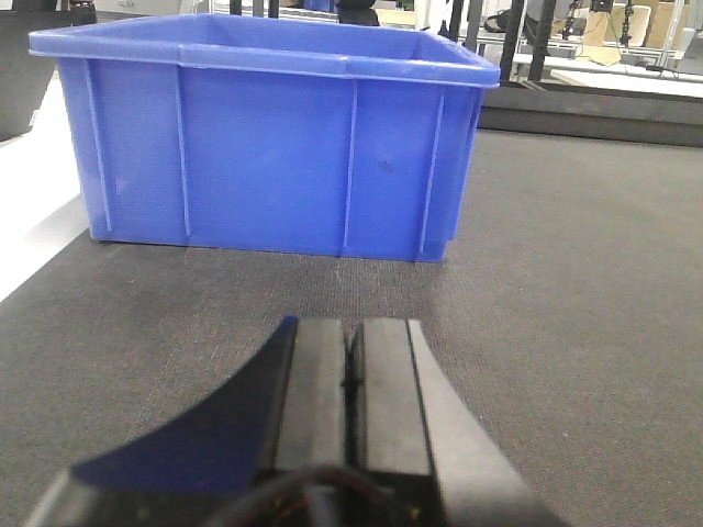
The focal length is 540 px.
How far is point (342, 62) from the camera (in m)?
0.40
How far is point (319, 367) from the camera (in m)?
0.09
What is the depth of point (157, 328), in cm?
36.6
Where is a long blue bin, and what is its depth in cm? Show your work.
Position in the image: (237, 132)
Edges: (70, 121), (471, 147)
Apparent size = √((471 − 70)² + (147 − 121)²) = 402 px
Physical size ≈ 32.1 cm
Distance = focal length × physical size ÷ apparent size = 540 × 32.1 ÷ 402 = 43.1 cm
